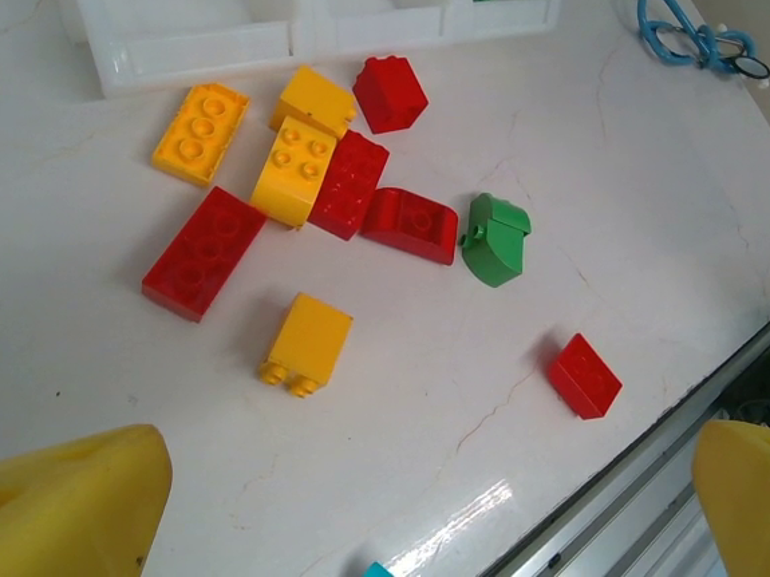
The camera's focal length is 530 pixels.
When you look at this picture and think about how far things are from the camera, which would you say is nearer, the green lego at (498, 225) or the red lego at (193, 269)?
the red lego
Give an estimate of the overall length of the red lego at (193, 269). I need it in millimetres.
64 mm
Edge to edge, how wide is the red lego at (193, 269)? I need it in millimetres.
30 mm
